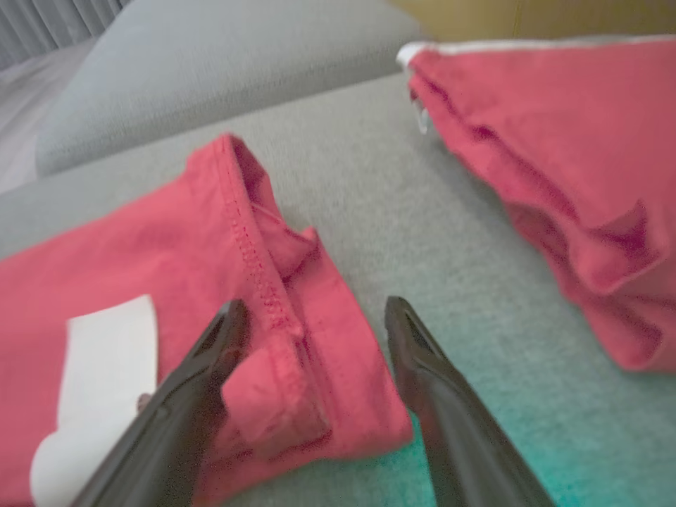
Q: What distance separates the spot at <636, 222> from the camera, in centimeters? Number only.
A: 9.2
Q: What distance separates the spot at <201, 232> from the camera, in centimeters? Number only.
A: 11.6
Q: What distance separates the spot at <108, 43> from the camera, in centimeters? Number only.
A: 59.3
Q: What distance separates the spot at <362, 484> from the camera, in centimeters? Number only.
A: 7.8
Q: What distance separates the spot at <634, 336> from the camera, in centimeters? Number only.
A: 9.0
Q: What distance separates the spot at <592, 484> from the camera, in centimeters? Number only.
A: 7.6
